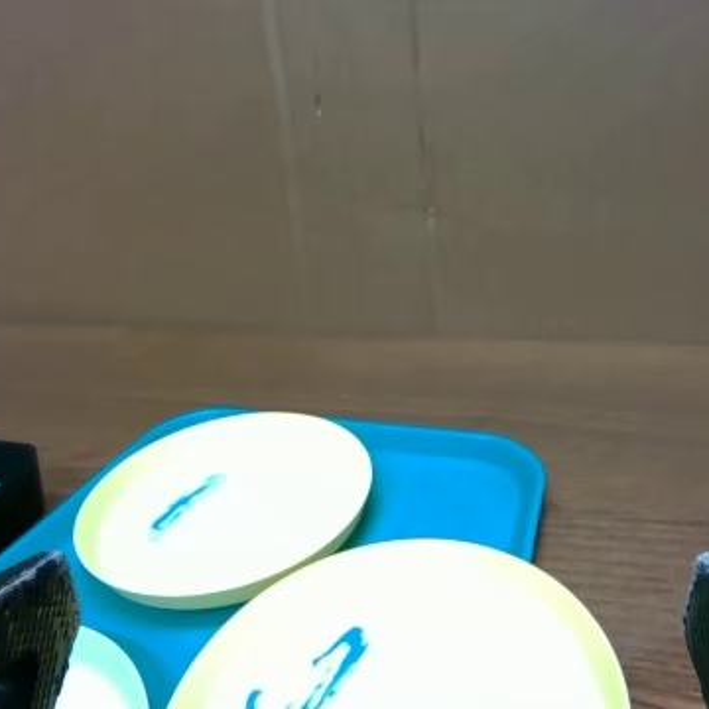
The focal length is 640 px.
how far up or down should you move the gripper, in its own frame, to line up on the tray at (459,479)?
down by 0.180 m

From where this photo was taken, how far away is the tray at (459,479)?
around 0.422 m

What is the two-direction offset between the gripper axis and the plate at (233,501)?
left by 0.098 m and down by 0.194 m

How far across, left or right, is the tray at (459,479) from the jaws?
right by 0.052 m

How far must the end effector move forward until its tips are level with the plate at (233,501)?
around 0.270 m

